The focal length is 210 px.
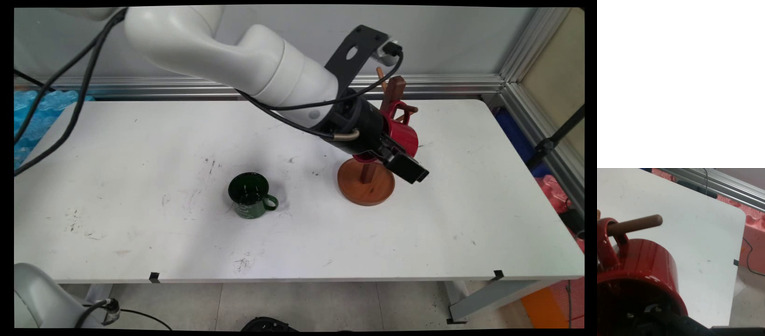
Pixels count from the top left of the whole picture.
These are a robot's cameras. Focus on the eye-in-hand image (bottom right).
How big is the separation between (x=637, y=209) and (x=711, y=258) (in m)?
0.238

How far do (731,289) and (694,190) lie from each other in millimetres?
554

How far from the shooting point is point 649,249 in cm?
20.6

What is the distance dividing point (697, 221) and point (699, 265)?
143 millimetres

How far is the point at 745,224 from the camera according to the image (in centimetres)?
101.0

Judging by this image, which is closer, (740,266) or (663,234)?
(663,234)

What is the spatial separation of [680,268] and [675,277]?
30.8cm

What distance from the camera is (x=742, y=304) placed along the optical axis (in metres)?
1.150

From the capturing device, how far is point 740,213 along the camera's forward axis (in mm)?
656

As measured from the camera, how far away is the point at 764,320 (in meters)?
1.128

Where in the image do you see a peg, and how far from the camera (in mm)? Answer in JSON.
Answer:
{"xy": [635, 225], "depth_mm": 166}

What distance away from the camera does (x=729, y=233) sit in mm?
600

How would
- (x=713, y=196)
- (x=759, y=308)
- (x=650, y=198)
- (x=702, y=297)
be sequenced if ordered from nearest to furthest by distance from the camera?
(x=702, y=297) < (x=650, y=198) < (x=713, y=196) < (x=759, y=308)

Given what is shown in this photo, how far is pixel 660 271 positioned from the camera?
0.177m

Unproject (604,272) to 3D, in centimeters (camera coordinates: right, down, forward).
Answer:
(-5.6, 1.5, 15.7)

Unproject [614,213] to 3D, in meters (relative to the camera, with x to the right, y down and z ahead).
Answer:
(-0.170, -0.098, 0.550)

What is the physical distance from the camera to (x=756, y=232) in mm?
1035

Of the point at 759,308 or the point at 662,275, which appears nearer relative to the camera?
the point at 662,275
